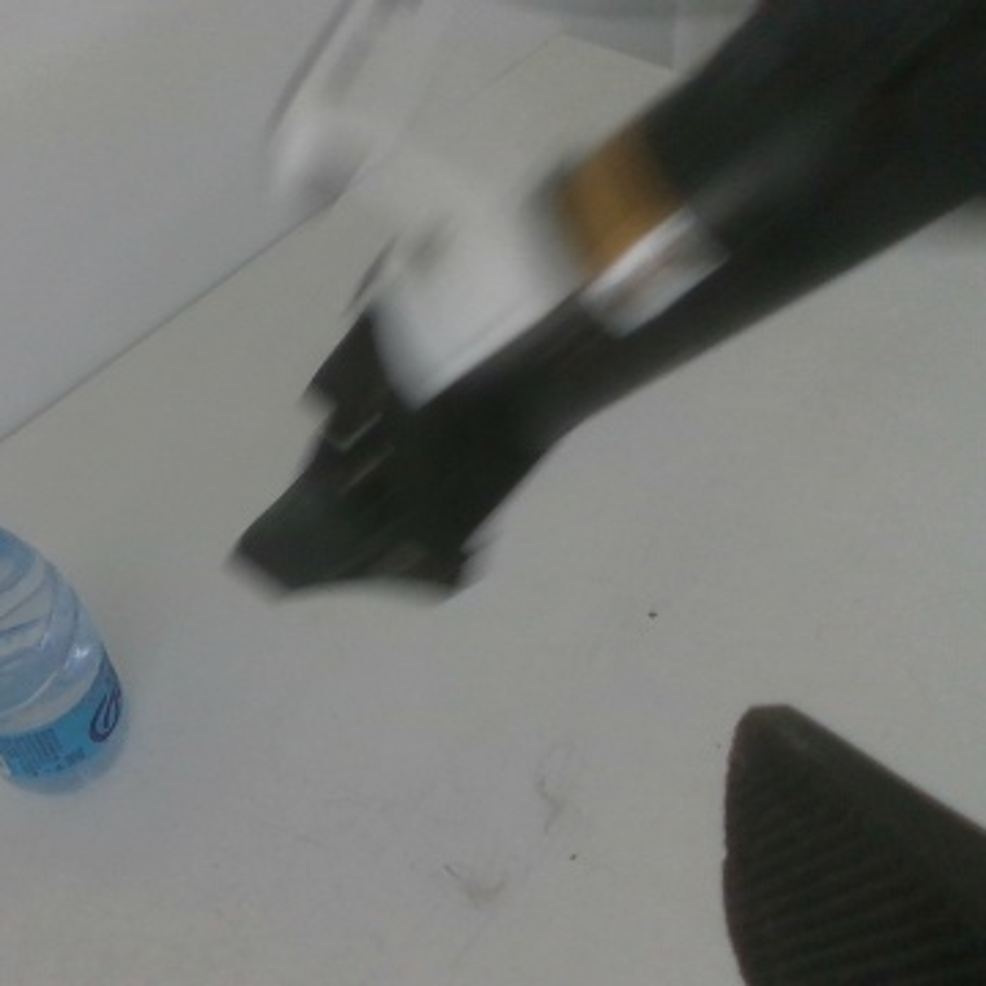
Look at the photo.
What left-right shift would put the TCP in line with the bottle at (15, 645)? 115 mm left
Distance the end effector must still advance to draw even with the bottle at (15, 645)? 319 mm
